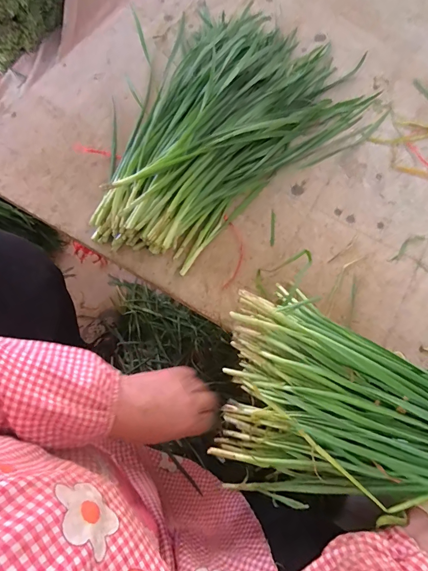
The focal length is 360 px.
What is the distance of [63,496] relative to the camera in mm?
204

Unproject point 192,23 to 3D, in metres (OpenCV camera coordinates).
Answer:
(-0.036, -0.436, 0.620)

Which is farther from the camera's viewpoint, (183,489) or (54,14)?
(54,14)

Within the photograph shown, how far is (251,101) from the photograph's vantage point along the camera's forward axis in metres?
0.507

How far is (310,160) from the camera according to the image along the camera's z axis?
0.520 meters

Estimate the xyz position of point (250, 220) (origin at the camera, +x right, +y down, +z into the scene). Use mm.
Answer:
(48, -85, 480)

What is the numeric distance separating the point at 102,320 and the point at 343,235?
52.2cm

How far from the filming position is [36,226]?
78.6 centimetres

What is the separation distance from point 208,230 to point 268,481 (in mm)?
291

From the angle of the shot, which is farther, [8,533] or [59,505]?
[59,505]

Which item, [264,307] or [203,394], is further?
[203,394]

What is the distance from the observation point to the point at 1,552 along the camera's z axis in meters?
0.162

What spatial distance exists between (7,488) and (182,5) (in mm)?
739

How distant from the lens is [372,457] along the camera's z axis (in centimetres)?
27.5

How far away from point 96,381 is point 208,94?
370 mm

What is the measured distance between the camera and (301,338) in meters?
0.328

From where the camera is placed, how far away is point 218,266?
1.498ft

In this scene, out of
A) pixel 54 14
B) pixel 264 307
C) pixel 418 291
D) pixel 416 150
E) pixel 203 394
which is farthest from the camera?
pixel 54 14

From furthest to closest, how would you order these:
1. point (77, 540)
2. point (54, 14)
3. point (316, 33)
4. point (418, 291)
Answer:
point (54, 14)
point (316, 33)
point (418, 291)
point (77, 540)

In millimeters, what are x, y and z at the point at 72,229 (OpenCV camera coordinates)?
(-180, -70, 465)

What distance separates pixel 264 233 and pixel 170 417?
259mm

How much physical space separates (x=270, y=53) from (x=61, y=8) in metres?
0.901

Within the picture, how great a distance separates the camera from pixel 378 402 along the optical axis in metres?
0.287
